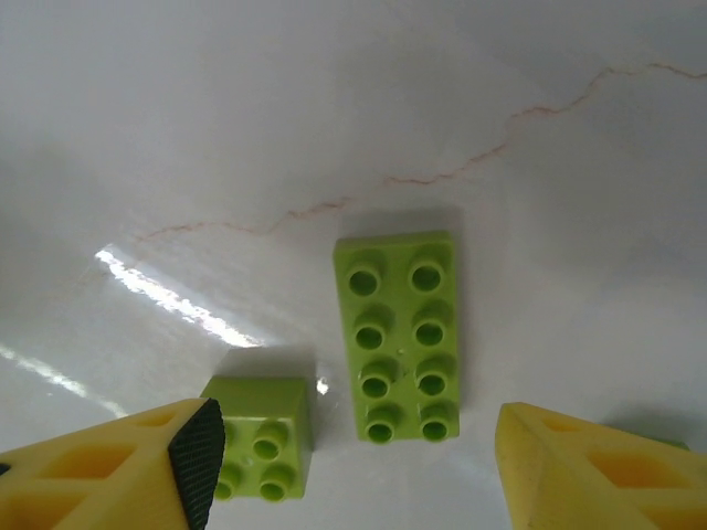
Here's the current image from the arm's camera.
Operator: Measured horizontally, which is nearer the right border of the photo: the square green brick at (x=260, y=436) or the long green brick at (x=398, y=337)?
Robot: the long green brick
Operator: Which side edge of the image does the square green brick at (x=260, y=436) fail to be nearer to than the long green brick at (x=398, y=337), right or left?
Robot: right
